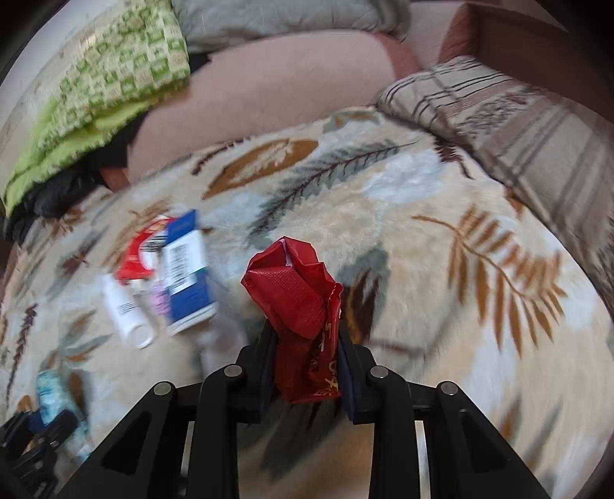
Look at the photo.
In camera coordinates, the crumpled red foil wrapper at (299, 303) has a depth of 9.9 centimeters.
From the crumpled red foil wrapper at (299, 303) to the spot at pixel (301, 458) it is 8.5 centimeters.
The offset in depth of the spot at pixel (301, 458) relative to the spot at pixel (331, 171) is -14.8 centimeters.
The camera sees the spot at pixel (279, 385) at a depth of 10.0 centimeters.
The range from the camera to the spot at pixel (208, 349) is 14.3 centimeters.
